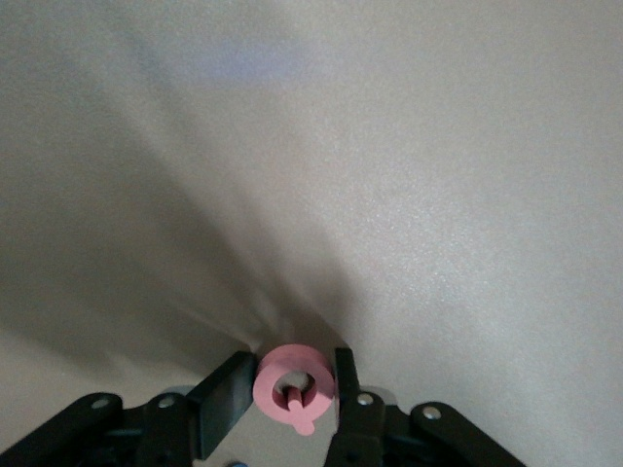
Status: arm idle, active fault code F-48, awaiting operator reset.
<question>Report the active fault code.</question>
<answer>F-48</answer>
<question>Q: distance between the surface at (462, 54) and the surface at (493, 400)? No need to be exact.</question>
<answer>14 centimeters</answer>
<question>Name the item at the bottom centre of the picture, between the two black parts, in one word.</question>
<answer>letter</answer>
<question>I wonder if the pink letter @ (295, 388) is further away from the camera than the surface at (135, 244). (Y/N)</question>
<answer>Y</answer>
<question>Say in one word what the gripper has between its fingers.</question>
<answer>letter</answer>
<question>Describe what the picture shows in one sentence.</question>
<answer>A pink letter Q sits between the two black fingers of a gripper, above a plain pale grey surface with soft shadows.</answer>
